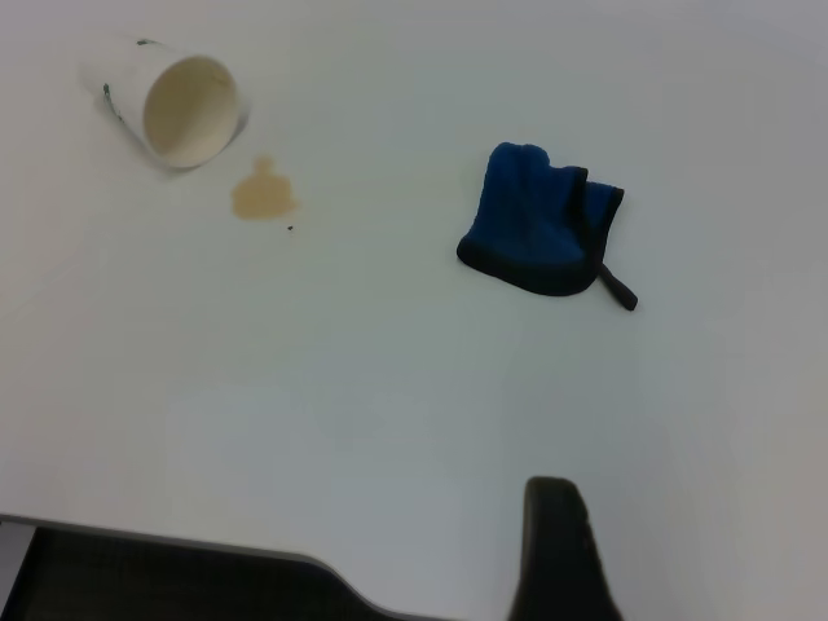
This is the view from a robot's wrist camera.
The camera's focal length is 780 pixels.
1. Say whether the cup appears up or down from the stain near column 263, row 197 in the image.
Up.
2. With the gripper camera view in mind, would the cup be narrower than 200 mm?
Yes.
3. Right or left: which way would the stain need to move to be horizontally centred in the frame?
Right.
